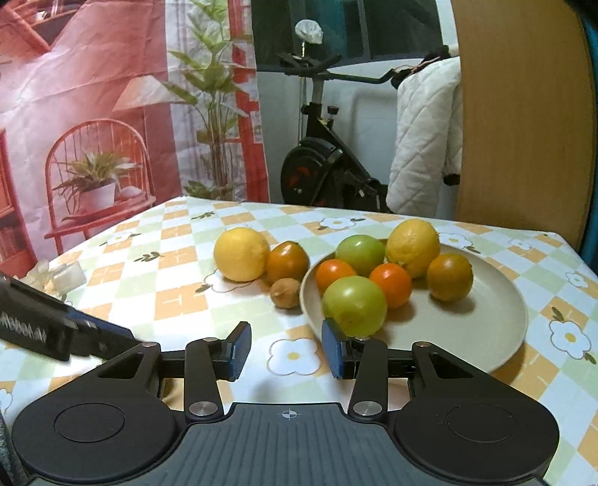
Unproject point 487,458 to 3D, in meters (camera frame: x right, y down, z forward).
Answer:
(0.039, 0.038, 0.033)

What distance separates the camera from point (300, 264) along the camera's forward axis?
0.849ft

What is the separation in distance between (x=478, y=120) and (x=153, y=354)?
2.083 ft

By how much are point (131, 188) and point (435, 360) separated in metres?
1.063

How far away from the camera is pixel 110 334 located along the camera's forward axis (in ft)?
0.419

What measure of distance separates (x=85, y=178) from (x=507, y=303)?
1.116m

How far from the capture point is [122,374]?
0.073 metres

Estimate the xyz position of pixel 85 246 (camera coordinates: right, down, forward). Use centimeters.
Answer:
(-39.2, -2.9, 43.4)

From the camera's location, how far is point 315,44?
1347 millimetres

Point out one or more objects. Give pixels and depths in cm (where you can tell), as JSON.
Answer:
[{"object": "beige plate", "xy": [486, 329], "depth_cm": 17.8}, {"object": "orange-brown fruit", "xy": [287, 263], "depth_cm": 25.7}, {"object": "exercise bike", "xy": [329, 165], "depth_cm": 116.7}, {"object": "small kiwi", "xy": [285, 294], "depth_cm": 23.4}, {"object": "wooden panel", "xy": [523, 112]}, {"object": "lemon", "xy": [413, 247], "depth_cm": 23.4}]

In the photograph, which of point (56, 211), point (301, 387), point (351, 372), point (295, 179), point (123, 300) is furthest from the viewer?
point (295, 179)

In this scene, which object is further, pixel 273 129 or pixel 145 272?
pixel 273 129

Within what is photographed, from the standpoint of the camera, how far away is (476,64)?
0.358m

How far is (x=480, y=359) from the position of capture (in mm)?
153

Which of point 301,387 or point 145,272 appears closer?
point 301,387

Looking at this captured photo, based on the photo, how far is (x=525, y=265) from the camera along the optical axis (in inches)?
10.36

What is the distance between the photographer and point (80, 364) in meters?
0.184

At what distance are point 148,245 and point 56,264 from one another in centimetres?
20.2
